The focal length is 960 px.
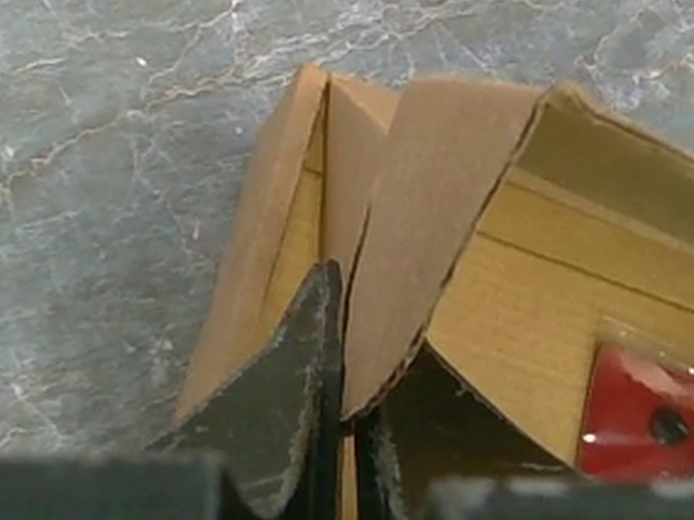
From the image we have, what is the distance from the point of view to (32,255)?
0.217 metres

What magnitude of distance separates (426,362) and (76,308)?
13.1cm

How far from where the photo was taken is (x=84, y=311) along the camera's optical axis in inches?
8.59

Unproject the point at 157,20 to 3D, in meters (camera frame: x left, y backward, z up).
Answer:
(0.048, -0.240, 0.061)

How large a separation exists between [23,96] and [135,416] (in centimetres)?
7.9

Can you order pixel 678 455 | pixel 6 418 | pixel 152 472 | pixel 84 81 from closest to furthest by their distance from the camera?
pixel 152 472 → pixel 6 418 → pixel 84 81 → pixel 678 455

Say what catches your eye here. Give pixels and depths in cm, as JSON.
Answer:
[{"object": "small red packet", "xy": [692, 428], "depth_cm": 25.3}]

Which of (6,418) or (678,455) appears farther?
(678,455)

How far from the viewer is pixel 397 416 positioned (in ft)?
0.300

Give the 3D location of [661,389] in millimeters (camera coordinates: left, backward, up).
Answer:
(-82, -251, -33)

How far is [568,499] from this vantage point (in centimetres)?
3.4

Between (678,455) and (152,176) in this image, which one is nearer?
(152,176)

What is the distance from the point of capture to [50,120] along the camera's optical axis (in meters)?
0.225

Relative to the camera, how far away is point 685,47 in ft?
0.975

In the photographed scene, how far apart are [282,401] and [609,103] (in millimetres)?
213

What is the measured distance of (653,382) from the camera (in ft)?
0.823

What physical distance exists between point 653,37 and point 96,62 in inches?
6.72

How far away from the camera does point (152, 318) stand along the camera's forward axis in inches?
8.79
